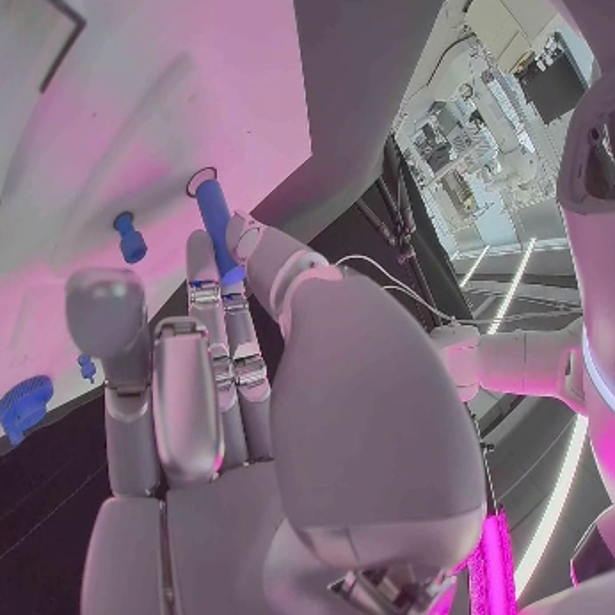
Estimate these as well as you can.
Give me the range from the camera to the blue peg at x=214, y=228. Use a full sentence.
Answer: The estimated depth of the blue peg at x=214, y=228 from the camera is 12.7 centimeters.
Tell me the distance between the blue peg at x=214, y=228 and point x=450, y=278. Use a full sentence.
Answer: In the real scene, the blue peg at x=214, y=228 and point x=450, y=278 are separated by 157.3 centimeters, point to point.
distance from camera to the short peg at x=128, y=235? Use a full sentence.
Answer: The depth at the short peg at x=128, y=235 is 10.1 centimeters.
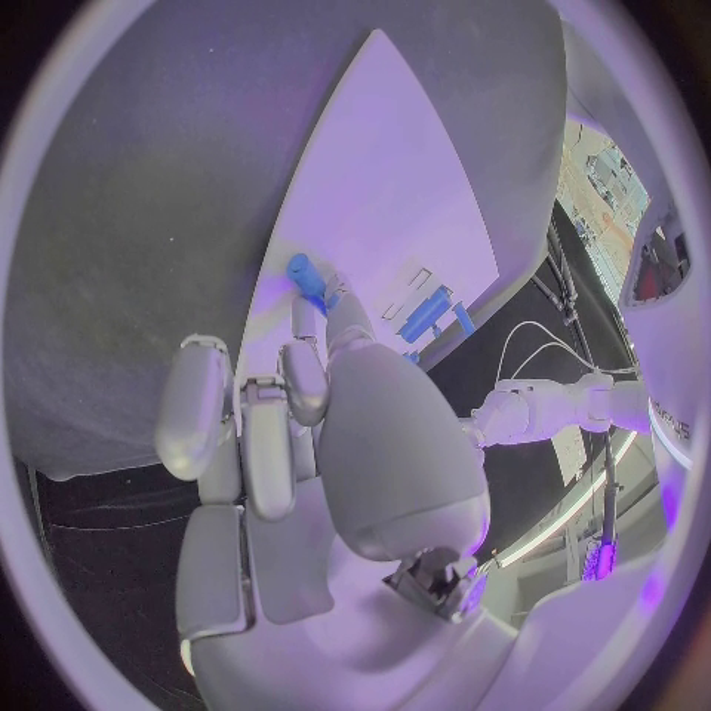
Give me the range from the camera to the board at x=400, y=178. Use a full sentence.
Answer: The estimated depth of the board at x=400, y=178 from the camera is 9.3 centimeters.
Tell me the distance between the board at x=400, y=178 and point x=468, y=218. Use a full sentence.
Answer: In the real scene, the board at x=400, y=178 and point x=468, y=218 are separated by 9.4 centimeters, point to point.
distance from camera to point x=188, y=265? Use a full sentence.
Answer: The depth at point x=188, y=265 is 7.7 centimeters.
